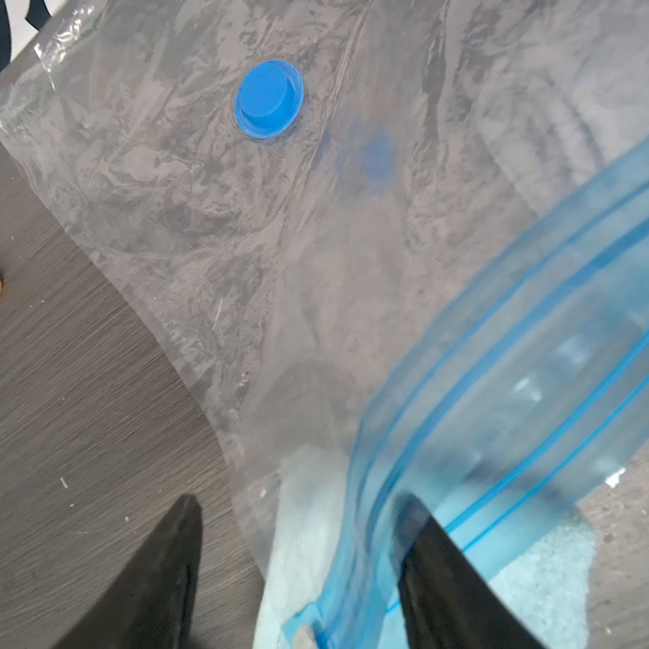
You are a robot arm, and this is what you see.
the round blue valve cap, width
No need to be exact. Tell me briefly. -> 44 mm or so.
What's the distance from my viewpoint to the round blue valve cap? No need to be exact. Tell me briefly. -> I'd say 242 mm.
